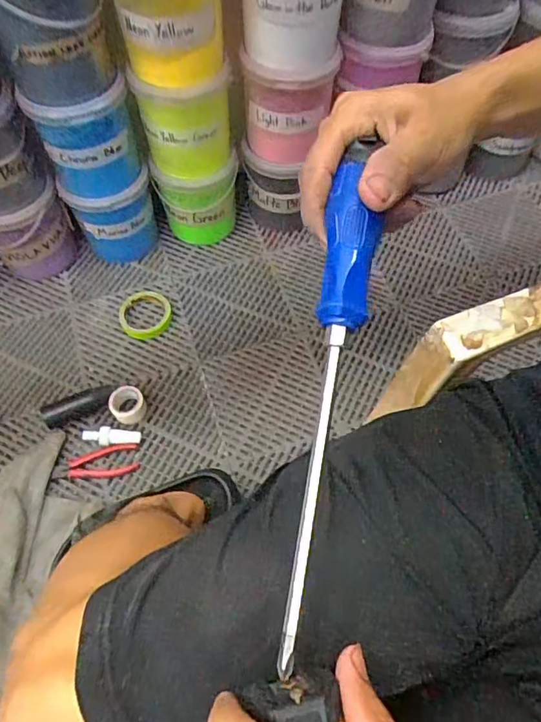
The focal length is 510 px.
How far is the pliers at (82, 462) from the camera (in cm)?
82.9
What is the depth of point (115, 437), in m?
0.833
